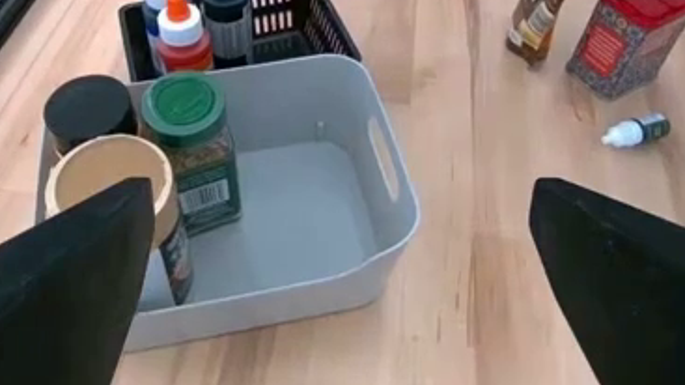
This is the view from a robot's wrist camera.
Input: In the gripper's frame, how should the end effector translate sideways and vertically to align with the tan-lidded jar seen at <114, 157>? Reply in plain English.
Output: The sideways and vertical offset from the gripper's axis to the tan-lidded jar seen at <114, 157> is 4 inches to the left and 3 inches down.
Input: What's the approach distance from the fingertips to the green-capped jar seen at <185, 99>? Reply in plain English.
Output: The forward offset of the green-capped jar seen at <185, 99> from the gripper's fingertips along the gripper's axis is 8 inches.
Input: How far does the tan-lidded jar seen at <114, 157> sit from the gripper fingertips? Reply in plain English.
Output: The distance from the fingertips to the tan-lidded jar seen at <114, 157> is 8 inches.
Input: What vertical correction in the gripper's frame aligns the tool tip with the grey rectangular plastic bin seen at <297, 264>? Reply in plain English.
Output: The gripper's vertical error to the grey rectangular plastic bin seen at <297, 264>, expressed in its own frame, is 6 inches down.
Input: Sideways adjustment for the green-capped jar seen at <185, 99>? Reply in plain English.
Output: Lining my fingers up with the green-capped jar seen at <185, 99> takes a sideways move of 3 inches to the left.
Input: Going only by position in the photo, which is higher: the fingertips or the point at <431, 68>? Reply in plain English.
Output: The point at <431, 68> is higher in the photo.
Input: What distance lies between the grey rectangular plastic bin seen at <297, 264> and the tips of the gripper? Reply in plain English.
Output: The grey rectangular plastic bin lies roughly 11 inches from the fingertips.
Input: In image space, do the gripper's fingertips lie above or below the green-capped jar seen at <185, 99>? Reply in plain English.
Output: In the image, the gripper's fingertips are below the green-capped jar seen at <185, 99>.
